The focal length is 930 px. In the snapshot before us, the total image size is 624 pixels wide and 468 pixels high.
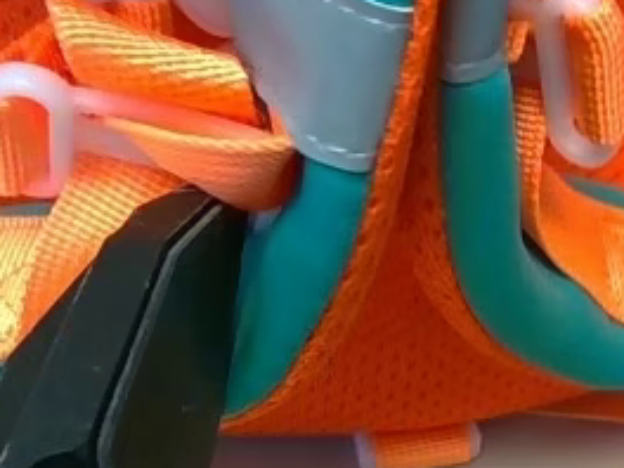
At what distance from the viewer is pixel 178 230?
107 millimetres

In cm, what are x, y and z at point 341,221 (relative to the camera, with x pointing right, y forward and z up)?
(0.4, 10.7, 0.2)

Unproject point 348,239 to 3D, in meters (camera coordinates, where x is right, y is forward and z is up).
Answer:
(0.004, 0.108, -0.001)

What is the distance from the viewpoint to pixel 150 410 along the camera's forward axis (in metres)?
0.093

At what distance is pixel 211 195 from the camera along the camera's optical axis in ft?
0.377

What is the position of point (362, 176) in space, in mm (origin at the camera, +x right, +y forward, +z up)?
(6, 103, 6)

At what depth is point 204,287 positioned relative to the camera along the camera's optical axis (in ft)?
0.362

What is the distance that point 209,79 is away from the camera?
0.111 metres

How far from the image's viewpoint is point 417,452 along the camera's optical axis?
0.583 feet

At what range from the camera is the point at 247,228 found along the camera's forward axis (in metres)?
0.120

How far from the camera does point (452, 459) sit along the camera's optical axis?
0.182 m

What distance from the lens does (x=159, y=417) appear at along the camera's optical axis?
0.095 metres
